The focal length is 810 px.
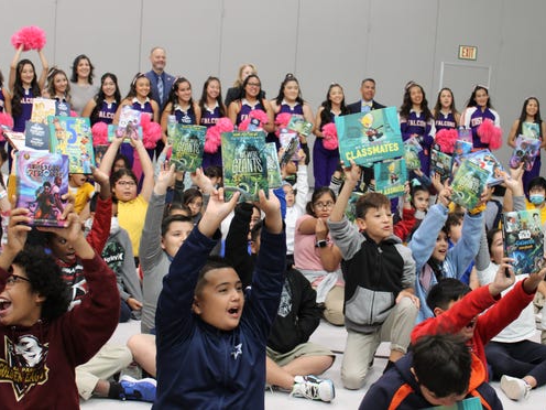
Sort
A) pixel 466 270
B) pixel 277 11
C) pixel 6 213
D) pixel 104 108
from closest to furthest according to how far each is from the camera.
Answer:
pixel 6 213 → pixel 466 270 → pixel 104 108 → pixel 277 11

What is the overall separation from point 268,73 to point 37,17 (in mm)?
3357

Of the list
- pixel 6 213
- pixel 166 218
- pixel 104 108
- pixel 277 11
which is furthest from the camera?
pixel 277 11

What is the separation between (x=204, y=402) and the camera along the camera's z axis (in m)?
2.57

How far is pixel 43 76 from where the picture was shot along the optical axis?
30.4ft

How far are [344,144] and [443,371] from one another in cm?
239

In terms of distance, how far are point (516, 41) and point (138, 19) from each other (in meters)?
6.23

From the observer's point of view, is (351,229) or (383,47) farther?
(383,47)

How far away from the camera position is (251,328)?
269 centimetres

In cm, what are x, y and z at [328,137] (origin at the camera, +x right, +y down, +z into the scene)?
(62, -75, 898)

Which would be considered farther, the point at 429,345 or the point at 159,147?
the point at 159,147

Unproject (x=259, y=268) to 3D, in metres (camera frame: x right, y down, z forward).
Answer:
(-0.05, 0.21, 2.68)

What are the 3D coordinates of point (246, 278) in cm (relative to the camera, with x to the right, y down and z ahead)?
(-11, 30, 330)

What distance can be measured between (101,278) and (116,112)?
612 centimetres

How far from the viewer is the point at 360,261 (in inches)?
181

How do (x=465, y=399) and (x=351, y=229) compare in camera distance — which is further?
(x=351, y=229)

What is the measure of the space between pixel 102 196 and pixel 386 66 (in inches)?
387

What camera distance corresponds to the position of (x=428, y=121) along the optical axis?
9794 mm

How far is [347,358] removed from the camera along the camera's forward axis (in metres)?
4.65

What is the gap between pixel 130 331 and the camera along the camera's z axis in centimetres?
533

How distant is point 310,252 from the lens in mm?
6218

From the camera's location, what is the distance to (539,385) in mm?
4682

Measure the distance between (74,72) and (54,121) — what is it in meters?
4.90
